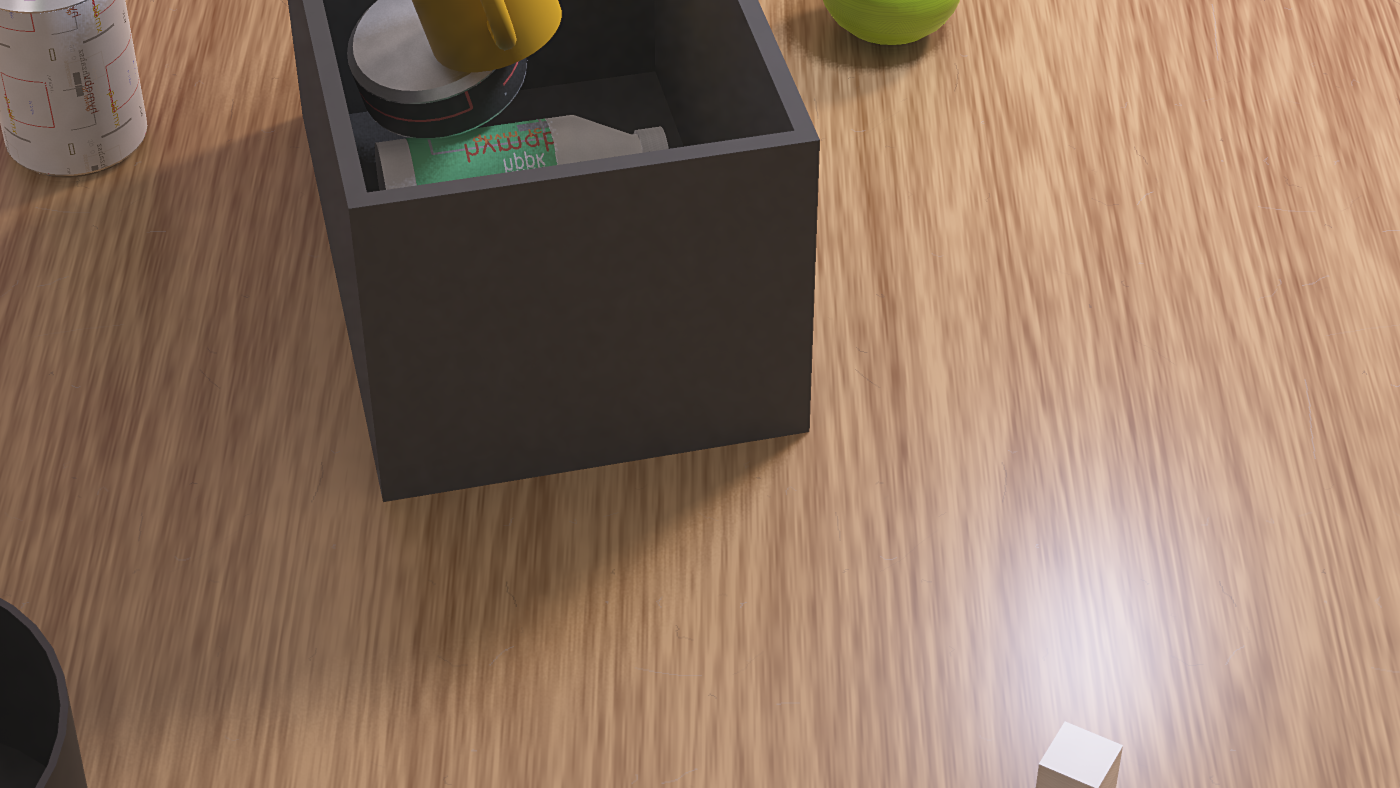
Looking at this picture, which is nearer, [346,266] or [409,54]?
[346,266]

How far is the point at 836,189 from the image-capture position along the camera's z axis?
1.367m

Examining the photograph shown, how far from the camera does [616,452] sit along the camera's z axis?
1213mm

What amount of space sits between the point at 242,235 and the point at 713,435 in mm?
284

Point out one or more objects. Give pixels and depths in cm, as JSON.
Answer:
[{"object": "can", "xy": [419, 79], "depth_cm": 128.3}]

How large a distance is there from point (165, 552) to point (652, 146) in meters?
0.324

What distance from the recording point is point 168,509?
47.10 inches

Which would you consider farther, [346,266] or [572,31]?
[572,31]

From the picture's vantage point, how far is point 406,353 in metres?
1.144

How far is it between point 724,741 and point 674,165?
0.241 m

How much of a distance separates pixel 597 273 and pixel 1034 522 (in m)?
0.229

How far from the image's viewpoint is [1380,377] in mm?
1260

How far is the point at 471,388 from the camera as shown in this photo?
116.6 cm

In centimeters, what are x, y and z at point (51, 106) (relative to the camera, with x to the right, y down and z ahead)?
(-32.8, -14.5, 133.9)

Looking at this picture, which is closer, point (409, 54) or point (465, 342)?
point (465, 342)

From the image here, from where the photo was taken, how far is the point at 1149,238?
1.337 meters

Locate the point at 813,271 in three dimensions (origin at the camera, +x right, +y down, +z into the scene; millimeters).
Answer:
(50, -54, 1167)

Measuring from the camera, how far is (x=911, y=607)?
115.1 cm
